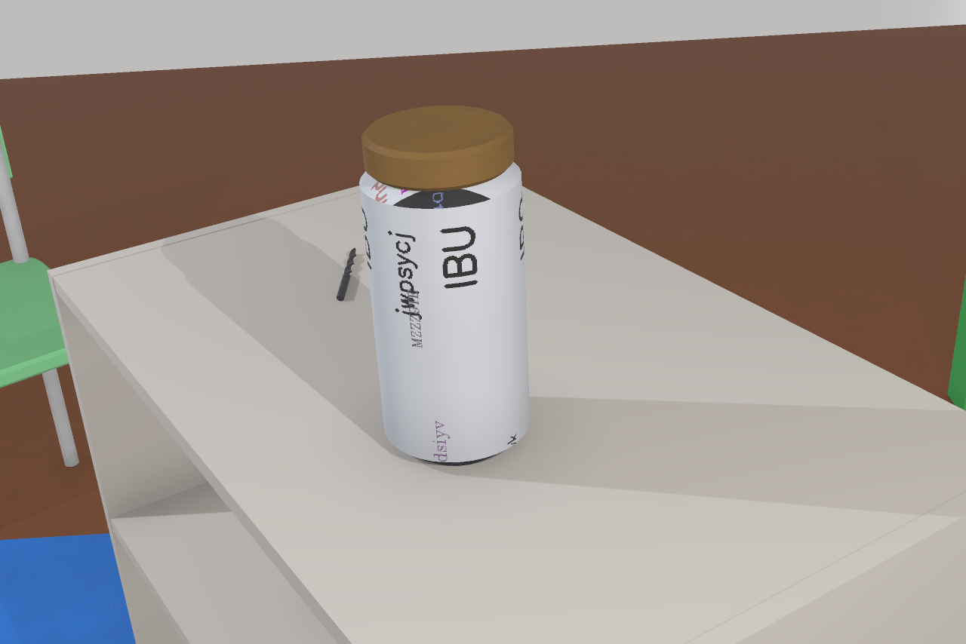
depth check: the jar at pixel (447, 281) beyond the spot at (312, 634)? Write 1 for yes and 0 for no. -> 0
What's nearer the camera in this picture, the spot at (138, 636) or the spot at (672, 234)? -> The spot at (138, 636).
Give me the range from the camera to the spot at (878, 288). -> 302.5 cm.
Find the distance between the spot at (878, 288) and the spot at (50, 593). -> 245.0 cm.
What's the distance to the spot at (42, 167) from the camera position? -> 408.7 cm.
